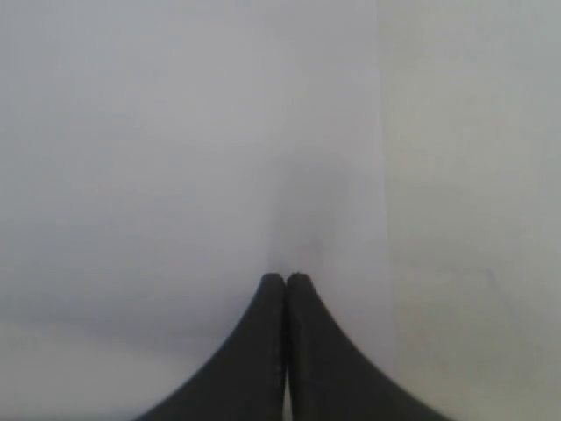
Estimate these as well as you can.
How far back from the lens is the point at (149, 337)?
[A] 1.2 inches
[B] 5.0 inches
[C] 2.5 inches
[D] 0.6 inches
[B]
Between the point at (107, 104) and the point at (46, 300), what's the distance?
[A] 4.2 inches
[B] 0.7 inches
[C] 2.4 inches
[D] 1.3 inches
[C]
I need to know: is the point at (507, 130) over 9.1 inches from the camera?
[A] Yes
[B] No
[B]
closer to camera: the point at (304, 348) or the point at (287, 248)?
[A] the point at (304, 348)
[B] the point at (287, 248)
[A]
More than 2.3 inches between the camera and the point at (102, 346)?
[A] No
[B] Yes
[B]
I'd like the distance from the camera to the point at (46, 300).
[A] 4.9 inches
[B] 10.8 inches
[A]
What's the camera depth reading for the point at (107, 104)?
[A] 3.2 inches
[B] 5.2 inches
[B]
